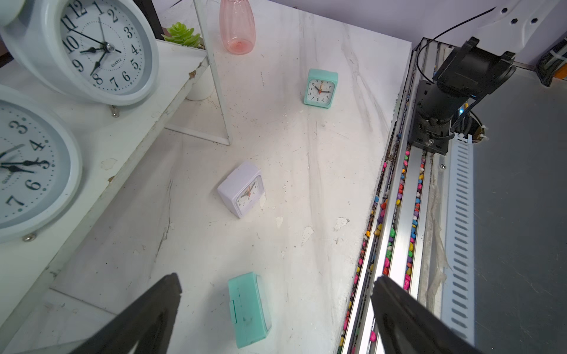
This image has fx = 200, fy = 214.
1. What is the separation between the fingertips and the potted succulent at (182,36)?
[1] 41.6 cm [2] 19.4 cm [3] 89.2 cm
1
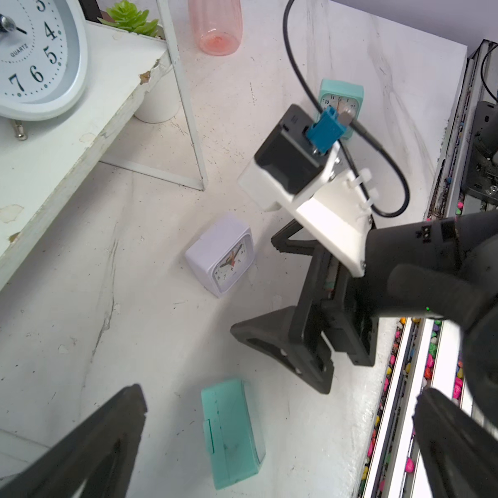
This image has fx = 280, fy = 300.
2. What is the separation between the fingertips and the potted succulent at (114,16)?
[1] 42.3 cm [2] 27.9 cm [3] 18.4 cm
1
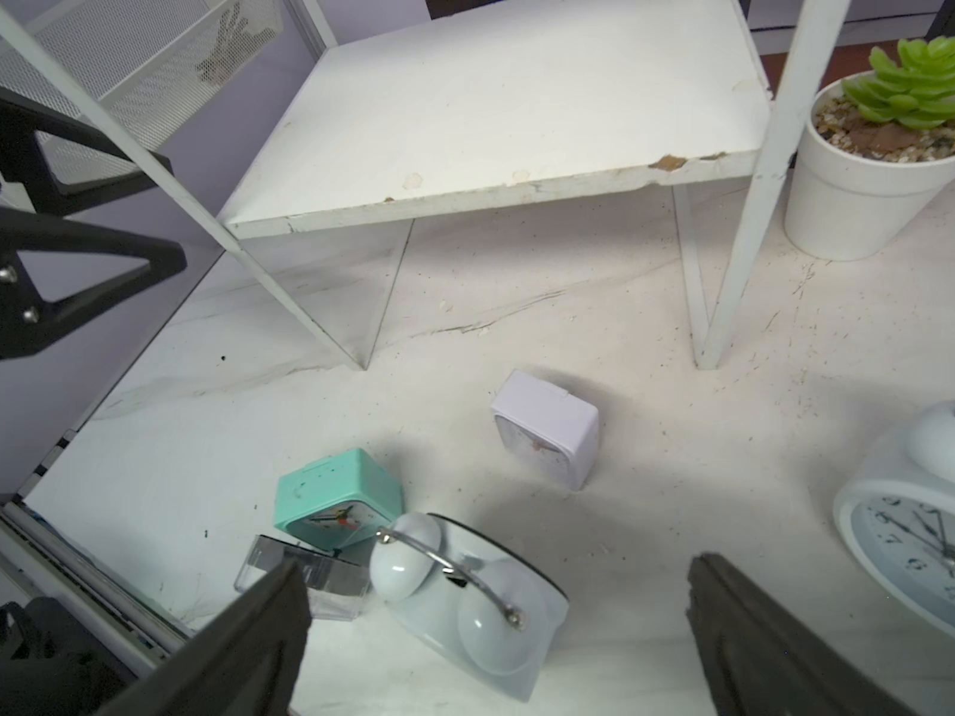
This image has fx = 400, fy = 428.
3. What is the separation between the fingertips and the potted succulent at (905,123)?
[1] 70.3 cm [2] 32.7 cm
2
